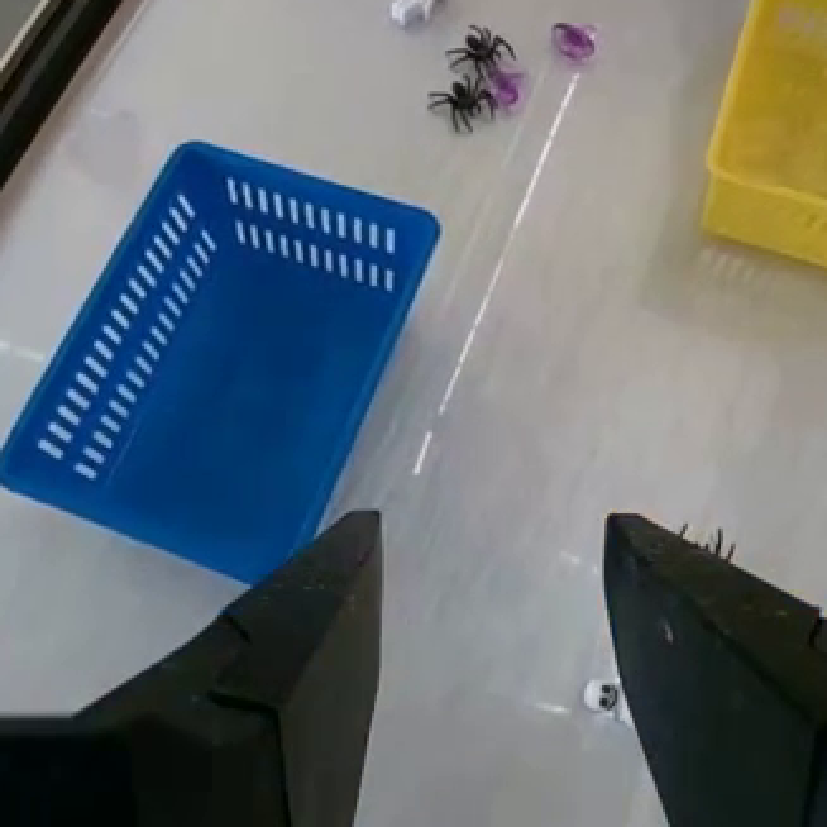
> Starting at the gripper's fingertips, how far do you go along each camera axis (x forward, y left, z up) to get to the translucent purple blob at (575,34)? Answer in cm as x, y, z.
(30.6, -6.8, 20.8)
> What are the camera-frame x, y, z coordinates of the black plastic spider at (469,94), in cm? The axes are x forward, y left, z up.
(40.3, -2.3, 15.3)
